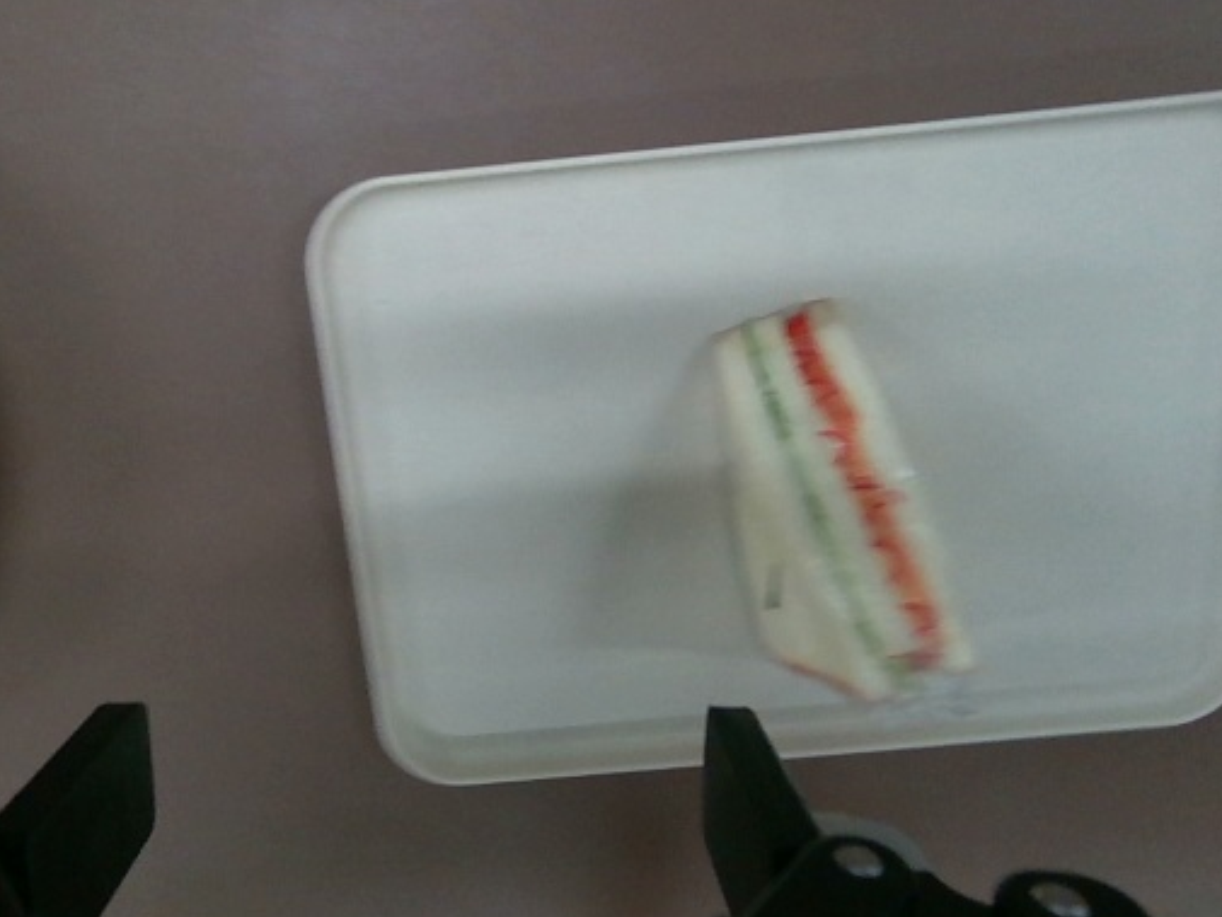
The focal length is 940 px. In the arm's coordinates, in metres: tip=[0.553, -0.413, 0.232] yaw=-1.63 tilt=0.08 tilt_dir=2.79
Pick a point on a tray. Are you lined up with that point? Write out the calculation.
Tray: pixel (523, 453)
Going straight down, the gripper lands at: (483, 412)
Error right in the picture ≈ 0.016 m
Error up in the picture ≈ -0.018 m
Picture right, in the arm's axes = (cos(yaw), sin(yaw)) = (cos(-1.63), sin(-1.63)) = (-0.059, -0.998)
Picture up, in the arm's axes = (-sin(yaw), cos(yaw)) = (0.998, -0.059)
Move = error right · picture right + error up · picture up = 0.016 · (-0.059, -0.998) + (-0.018) · (0.998, -0.059) = (-0.019, -0.015) m
Goal = tip + move = (0.553, -0.413) + (-0.019, -0.015) = (0.534, -0.428) m
Length of the move = √((-0.019)² + (-0.015)²) = 0.024 m
Lined up (within 0.02 m)? 0.024 ≥ 0.02, so no
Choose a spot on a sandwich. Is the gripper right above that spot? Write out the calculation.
Sandwich: pixel (836, 502)
Going straight down, the gripper lands at: (483, 412)
Error right in the picture ≈ 0.123 m
Error up in the picture ≈ -0.018 m
Picture right, in the arm's axes = (cos(yaw), sin(yaw)) = (cos(-1.63), sin(-1.63)) = (-0.059, -0.998)
Picture up, in the arm's axes = (-sin(yaw), cos(yaw)) = (0.998, -0.059)
Move = error right · picture right + error up · picture up = 0.123 · (-0.059, -0.998) + (-0.018) · (0.998, -0.059) = (-0.025, -0.122) m
Goal = tip + move = (0.553, -0.413) + (-0.025, -0.122) = (0.528, -0.535) m
Length of the move = √((-0.025)² + (-0.122)²) = 0.125 m
Lined up (within 0.02 m)? 0.125 ≥ 0.02, so no
